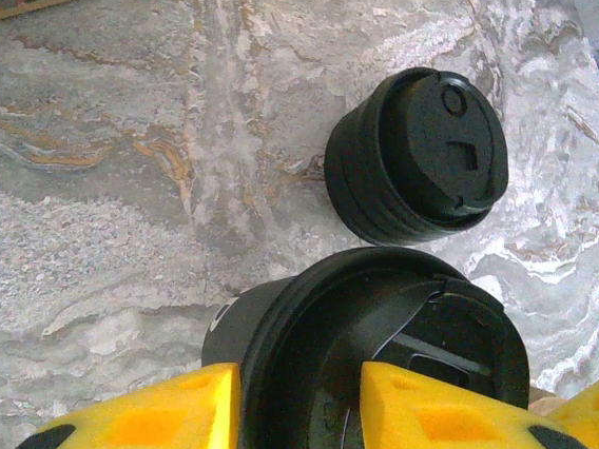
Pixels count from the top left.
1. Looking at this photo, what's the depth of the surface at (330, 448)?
I'd estimate 0.088 m.
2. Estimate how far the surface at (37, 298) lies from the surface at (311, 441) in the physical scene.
Roughly 0.142 m.
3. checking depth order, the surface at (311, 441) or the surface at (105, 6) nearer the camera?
The closer one is the surface at (311, 441).
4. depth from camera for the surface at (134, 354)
About 0.184 m.
